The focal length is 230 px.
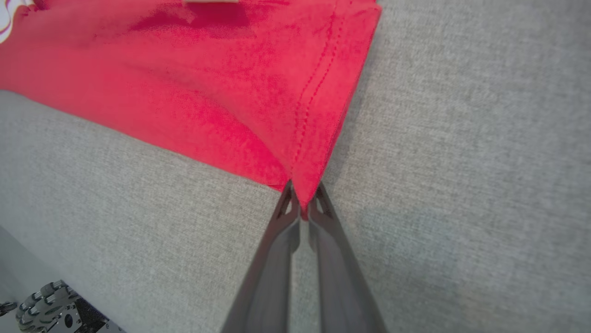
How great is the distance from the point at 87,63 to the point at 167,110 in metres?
0.081

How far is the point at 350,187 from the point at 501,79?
0.073 metres

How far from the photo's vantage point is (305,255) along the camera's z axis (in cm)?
10.0

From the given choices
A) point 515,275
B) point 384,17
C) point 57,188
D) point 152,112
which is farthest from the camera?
point 57,188

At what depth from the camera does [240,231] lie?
111 mm

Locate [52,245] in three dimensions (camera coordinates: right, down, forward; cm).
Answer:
(-19.3, 6.5, 17.1)

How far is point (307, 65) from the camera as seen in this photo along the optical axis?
10.0 centimetres

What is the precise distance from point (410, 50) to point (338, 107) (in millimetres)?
42

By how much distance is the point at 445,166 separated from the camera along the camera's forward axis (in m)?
0.089

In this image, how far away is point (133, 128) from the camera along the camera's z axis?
13.5 cm

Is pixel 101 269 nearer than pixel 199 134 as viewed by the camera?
No

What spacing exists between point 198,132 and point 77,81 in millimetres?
112

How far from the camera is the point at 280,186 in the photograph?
0.106m

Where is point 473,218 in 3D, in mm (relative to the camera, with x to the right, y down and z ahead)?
(67, 21, 84)

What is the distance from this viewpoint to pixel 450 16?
0.095 meters

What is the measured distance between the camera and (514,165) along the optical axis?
8.3 cm

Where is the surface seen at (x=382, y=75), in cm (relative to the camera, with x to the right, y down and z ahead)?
(3.8, -3.9, 9.9)

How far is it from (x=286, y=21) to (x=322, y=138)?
5.9 cm

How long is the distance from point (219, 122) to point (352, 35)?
0.074 meters

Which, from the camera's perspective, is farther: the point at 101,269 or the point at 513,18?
the point at 101,269

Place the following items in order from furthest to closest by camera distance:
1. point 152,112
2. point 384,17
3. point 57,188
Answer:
1. point 57,188
2. point 152,112
3. point 384,17

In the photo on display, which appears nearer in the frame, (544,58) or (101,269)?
(544,58)

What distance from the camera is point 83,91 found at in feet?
0.490
